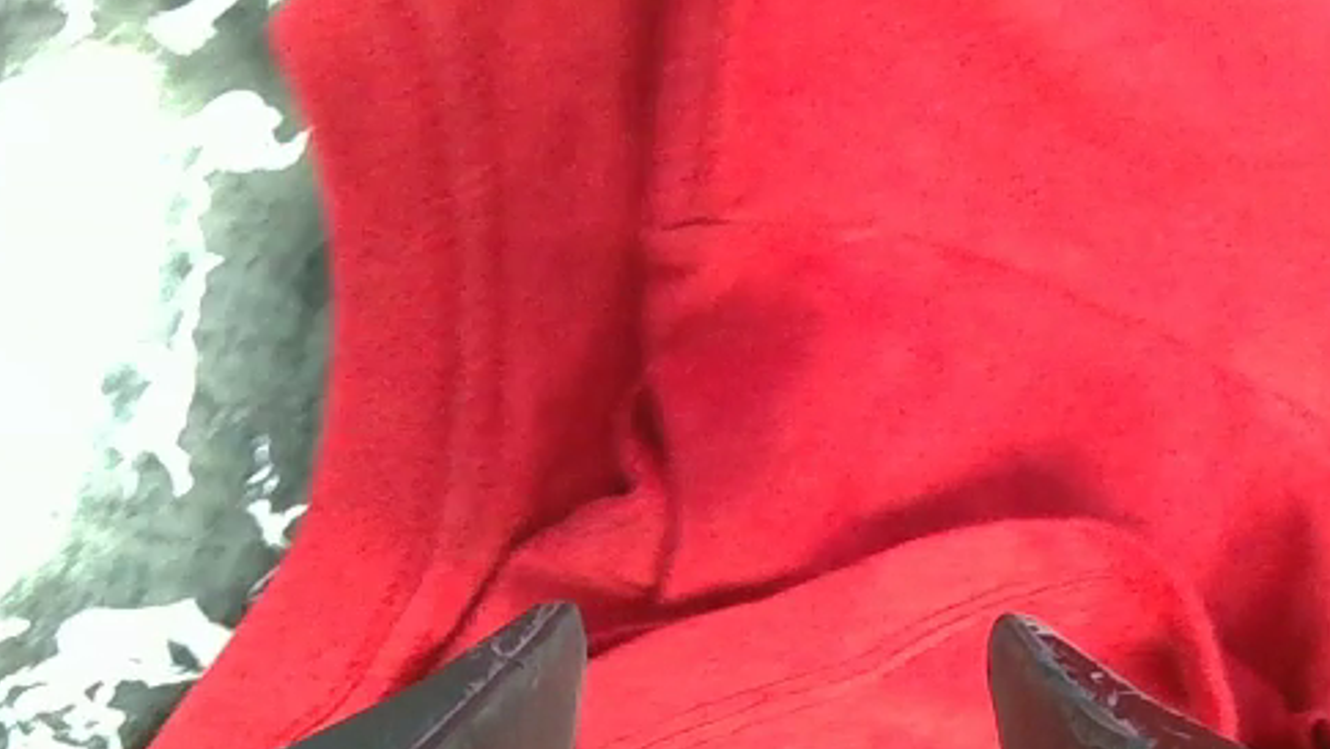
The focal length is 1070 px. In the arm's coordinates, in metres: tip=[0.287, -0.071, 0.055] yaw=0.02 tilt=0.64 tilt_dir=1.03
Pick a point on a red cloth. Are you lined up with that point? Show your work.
Red cloth: pixel (878, 245)
Where the gripper would land, going straight down: (724, 570)
Error right in the image ≈ 0.029 m
Error up in the image ≈ 0.050 m
Image right, in the arm's axes = (cos(yaw), sin(yaw)) = (cos(0.02), sin(0.02)) = (1.000, 0.020)
Image up, in the arm's axes = (-sin(yaw), cos(yaw)) = (-0.020, 1.000)
Move = error right * image right + error up * image up = 0.029 * (1.000, 0.020) + 0.050 * (-0.020, 1.000) = (0.028, 0.051) m
Goal = tip + move = (0.287, -0.071) + (0.028, 0.051) = (0.315, -0.020) m
Distance to move = sqrt(0.028^2 + 0.051^2) = 0.058 m
Lined up (within 0.02 m)? 0.058 >= 0.02, so no
